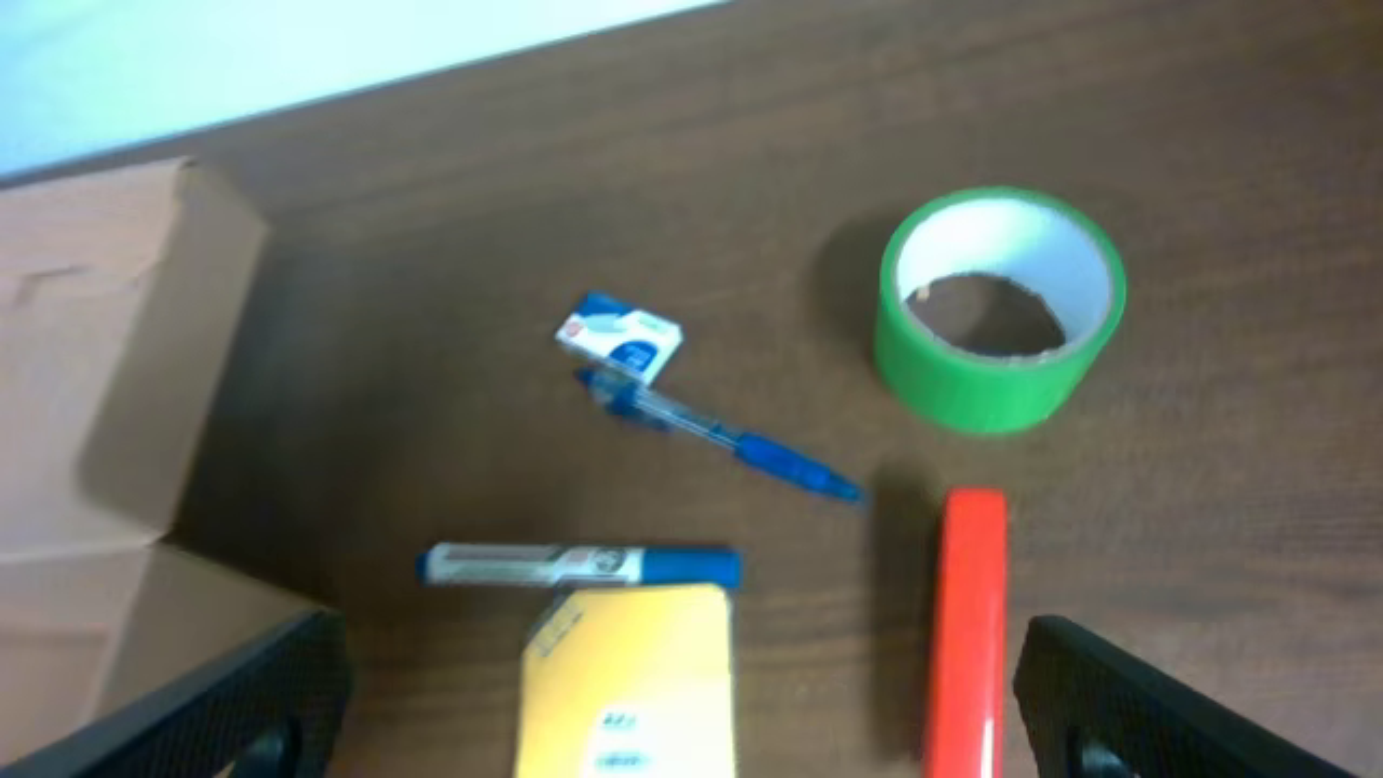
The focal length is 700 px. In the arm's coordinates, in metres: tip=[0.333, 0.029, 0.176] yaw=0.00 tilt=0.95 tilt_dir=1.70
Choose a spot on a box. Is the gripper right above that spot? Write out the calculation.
Box: pixel (132, 240)
Where the gripper would land: (778, 729)
Offset right in the picture ~ -0.253 m
Offset up in the picture ~ 0.178 m
Picture right, in the arm's axes = (cos(yaw), sin(yaw)) = (cos(0.00), sin(0.00)) = (1.000, 0.000)
Picture up, in the arm's axes = (-sin(yaw), cos(yaw)) = (0.000, 1.000)
Move = offset right * picture right + offset up * picture up = -0.253 * (1.000, 0.000) + 0.178 * (0.000, 1.000) = (-0.253, 0.178) m
Goal = tip + move = (0.333, 0.029) + (-0.253, 0.178) = (0.080, 0.207) m
Distance to move = sqrt((-0.253)**2 + 0.178**2) = 0.309 m
Lined up (within 0.02 m)? 0.309 >= 0.02, so no
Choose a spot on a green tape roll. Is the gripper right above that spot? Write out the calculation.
Green tape roll: pixel (1001, 230)
Where the gripper would land: (778, 729)
Offset right in the picture ~ 0.109 m
Offset up in the picture ~ 0.193 m
Picture right, in the arm's axes = (cos(yaw), sin(yaw)) = (cos(0.00), sin(0.00)) = (1.000, 0.000)
Picture up, in the arm's axes = (-sin(yaw), cos(yaw)) = (0.000, 1.000)
Move = offset right * picture right + offset up * picture up = 0.109 * (1.000, 0.000) + 0.193 * (0.000, 1.000) = (0.109, 0.193) m
Goal = tip + move = (0.333, 0.029) + (0.109, 0.193) = (0.442, 0.222) m
Distance to move = sqrt(0.109**2 + 0.193**2) = 0.222 m
Lined up (within 0.02 m)? 0.222 >= 0.02, so no
